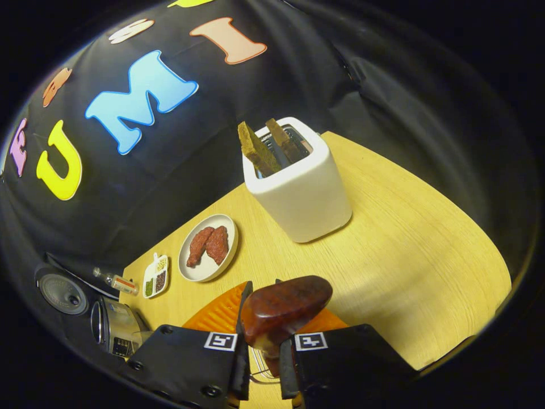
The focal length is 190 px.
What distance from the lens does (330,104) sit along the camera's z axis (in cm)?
58.8

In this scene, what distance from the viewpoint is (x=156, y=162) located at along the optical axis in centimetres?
50.7

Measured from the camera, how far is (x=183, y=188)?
0.592 meters

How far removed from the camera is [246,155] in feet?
0.665

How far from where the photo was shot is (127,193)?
1.680ft

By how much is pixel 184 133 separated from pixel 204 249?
41.4 cm

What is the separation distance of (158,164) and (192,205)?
220 millimetres

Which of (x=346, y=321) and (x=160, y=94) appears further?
(x=160, y=94)

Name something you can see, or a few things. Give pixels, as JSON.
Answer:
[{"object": "chopstick holder", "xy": [256, 366]}, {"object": "wooden spoon", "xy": [285, 309]}]

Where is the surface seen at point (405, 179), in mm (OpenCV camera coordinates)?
(268, -58, 291)

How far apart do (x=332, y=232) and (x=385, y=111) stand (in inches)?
23.64

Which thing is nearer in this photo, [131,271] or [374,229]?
[374,229]

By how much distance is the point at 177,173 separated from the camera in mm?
558

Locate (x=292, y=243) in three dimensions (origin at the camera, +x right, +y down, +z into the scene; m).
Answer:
(0.037, 0.083, 0.328)

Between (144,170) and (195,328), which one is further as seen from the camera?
(144,170)

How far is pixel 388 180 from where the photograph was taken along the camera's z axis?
313mm

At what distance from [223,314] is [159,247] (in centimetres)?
64.9

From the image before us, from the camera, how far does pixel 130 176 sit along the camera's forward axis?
1.611ft
